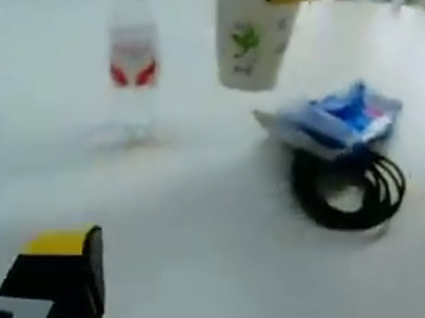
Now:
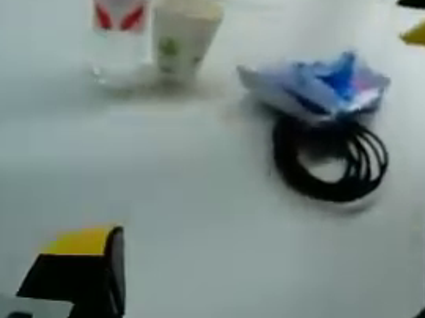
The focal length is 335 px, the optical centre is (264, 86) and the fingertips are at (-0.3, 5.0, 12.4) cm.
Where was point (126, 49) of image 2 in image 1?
[142, 104]
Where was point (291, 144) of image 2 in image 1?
[311, 179]
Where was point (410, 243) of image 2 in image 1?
out of view
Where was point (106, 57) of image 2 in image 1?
[123, 112]
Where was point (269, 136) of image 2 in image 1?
[289, 174]
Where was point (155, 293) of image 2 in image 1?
out of view
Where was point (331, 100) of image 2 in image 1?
[345, 132]
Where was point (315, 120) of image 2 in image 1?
[332, 154]
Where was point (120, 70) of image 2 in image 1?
[137, 124]
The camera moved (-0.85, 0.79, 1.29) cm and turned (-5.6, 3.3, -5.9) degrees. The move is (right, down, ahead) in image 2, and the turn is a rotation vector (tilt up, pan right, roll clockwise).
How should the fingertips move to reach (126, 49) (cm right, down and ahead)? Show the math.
Same point in image 1: (142, 104)
Lens distortion: too large to triangulate
Estimated depth ≈ 29.6 cm
Right of the camera ≈ -13.0 cm
Down from the camera ≈ -3.5 cm
From the fingertips = (right, down, depth) - fingertips = (-13.0, -3.5, 29.6) - (-0.3, 5.0, 12.4) = (-12.7, -8.5, 17.2) cm
Is that point where the fingertips would close? no
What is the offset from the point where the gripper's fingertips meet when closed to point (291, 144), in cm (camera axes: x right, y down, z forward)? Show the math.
Same point in image 1: (311, 179)
Lens distortion: small
Corrected for the turn = (311, 179) rotated by (5.6, -3.3, 5.9) degrees = (283, 147)
Disparity in x = 283 - 291 = -8 px, too small to triangulate
Estimated depth ≈ 30.5 cm
Right of the camera = (x - centre x) · depth / focal length = (291 - 264) · 30.5 / 335 = 2.5 cm
Down from the camera = (y - centre y) · depth / focal length = (144 - 86) · 30.5 / 335 = 5.3 cm
From the fingertips = (right, down, depth) - fingertips = (2.5, 5.3, 30.5) - (-0.3, 5.0, 12.4) = (2.8, 0.3, 18.1) cm
Is that point where the fingertips would close? no
